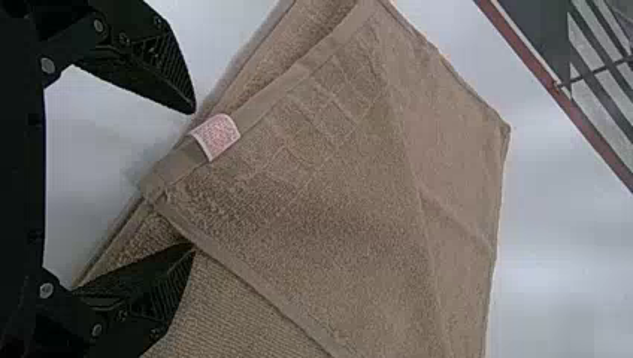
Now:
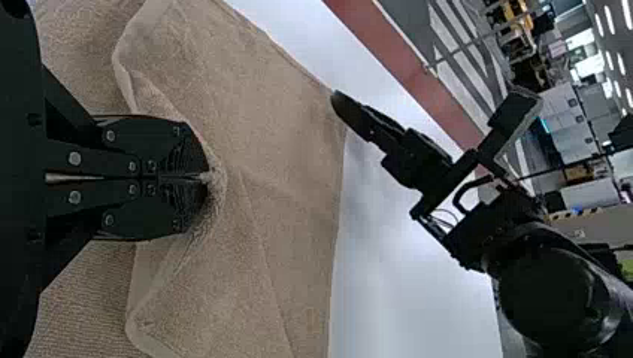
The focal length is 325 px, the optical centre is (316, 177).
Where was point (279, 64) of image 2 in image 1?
[448, 82]
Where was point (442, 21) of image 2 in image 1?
[585, 35]
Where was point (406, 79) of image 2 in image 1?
hidden
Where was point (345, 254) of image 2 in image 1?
[502, 290]
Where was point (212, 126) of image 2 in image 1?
[394, 140]
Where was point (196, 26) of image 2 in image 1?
[381, 42]
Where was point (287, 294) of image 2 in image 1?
[449, 323]
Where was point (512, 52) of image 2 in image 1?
out of view
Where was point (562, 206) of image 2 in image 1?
out of view
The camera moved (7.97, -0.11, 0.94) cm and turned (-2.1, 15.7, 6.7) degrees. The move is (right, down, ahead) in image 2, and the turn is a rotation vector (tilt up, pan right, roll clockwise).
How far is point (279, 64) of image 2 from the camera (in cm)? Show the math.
Match in image 1: (448, 82)
Lens distortion: small
Corrected for the turn = (448, 82) rotated by (2.1, -15.7, -6.7) degrees = (342, 66)
Disparity in x = 342 - 279 = 63 px
Pixels from centre = 342 - 316 = 26 px
Depth = (focal length * move right - pixels from centre * move ahead) / disparity = (325 * 7.97 - 26 * 0.94) / 63 = (2590.25 - 24.44) / 63 = 2565.81 / 63 = 40.7 cm
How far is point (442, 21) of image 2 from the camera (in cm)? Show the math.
Match in image 1: (585, 35)
Lens distortion: small
Corrected for the turn = (585, 35) rotated by (2.1, -15.7, -6.7) degrees = (448, 22)
Disparity in x = 448 - 442 = 6 px, too small to triangulate
Estimated depth ≈ 474.0 cm
